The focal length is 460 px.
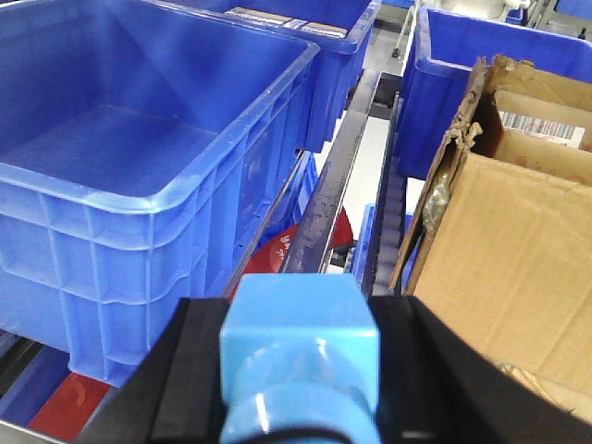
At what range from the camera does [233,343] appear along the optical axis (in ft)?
0.299

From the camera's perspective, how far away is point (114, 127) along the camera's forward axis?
0.637 metres

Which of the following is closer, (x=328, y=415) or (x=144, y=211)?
(x=328, y=415)

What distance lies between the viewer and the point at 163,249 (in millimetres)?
281

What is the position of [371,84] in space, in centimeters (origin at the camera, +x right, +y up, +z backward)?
(15.0, 23.6, -88.4)

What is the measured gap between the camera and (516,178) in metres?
0.279

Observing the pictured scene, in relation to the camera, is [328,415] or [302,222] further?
[302,222]

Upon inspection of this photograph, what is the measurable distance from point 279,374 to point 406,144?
2.027 ft

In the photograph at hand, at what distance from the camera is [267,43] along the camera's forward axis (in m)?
0.593

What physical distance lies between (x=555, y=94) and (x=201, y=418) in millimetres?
486

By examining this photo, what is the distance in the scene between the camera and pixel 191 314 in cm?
10.7

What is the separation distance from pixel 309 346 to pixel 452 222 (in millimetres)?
242

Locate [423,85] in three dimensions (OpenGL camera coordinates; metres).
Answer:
(0.173, 0.162, -0.615)

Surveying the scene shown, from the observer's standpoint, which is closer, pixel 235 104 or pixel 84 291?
pixel 84 291

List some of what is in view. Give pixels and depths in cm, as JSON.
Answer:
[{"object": "torn cardboard box", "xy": [499, 278], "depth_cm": 32.0}, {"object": "light-blue block", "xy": [297, 337], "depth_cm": 9.0}, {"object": "dark rail", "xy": [339, 177], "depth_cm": 57.5}]

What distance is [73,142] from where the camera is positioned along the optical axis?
1.940 ft

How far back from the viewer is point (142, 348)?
12.59 inches

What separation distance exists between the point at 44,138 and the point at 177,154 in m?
0.163
